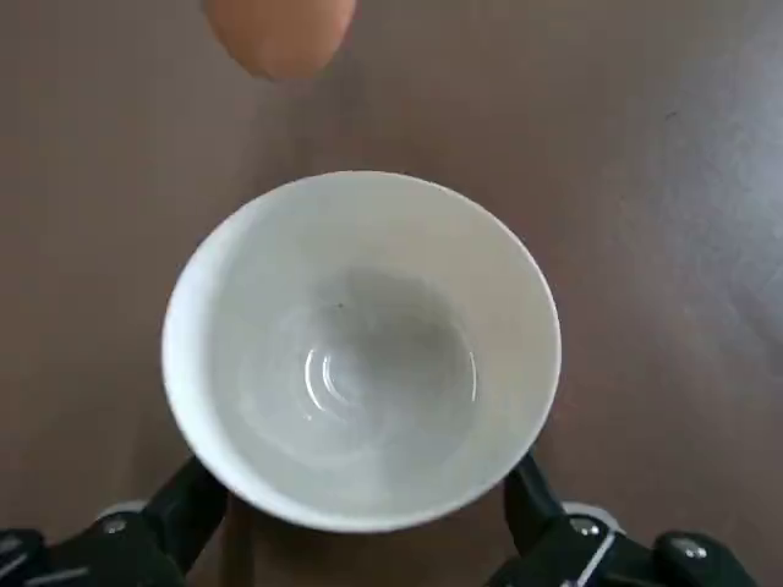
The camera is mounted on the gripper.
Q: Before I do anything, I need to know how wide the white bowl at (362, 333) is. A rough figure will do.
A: Looks like 5 in.
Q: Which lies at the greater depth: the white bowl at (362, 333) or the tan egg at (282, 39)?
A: I'd go with the white bowl.
